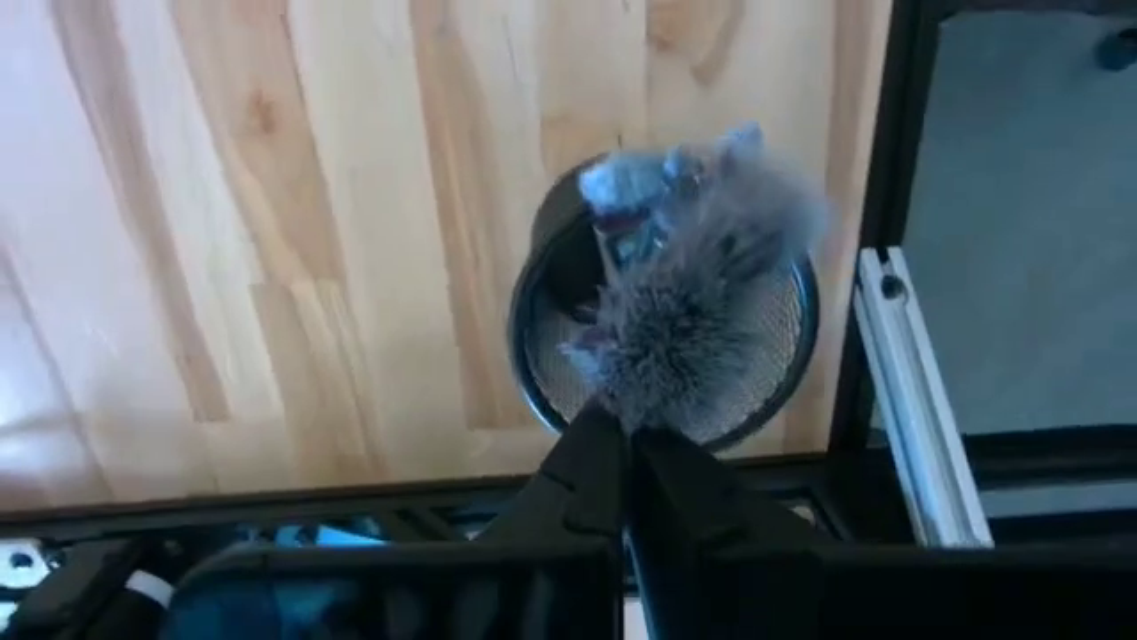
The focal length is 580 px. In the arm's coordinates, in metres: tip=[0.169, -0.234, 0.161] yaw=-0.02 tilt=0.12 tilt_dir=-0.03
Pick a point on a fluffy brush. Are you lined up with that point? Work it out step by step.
Fluffy brush: pixel (661, 358)
Going straight down, the gripper lands at: (556, 253)
Error right in the picture ≈ 0.005 m
Error up in the picture ≈ 0.016 m (measured in the arm's xy plane; from this camera angle, the point appears below the landing spot)
Picture right, in the arm's axes = (cos(yaw), sin(yaw)) = (cos(-0.02), sin(-0.02)) = (1.000, -0.020)
Picture up, in the arm's axes = (-sin(yaw), cos(yaw)) = (0.020, 1.000)
Move = error right * picture right + error up * picture up = 0.005 * (1.000, -0.020) + 0.016 * (0.020, 1.000) = (0.005, 0.016) m
Goal = tip + move = (0.169, -0.234) + (0.005, 0.016) = (0.174, -0.218) m
Distance to move = sqrt(0.005^2 + 0.016^2) = 0.017 m
Lined up (within 0.02 m)? 0.017 < 0.02, so yes
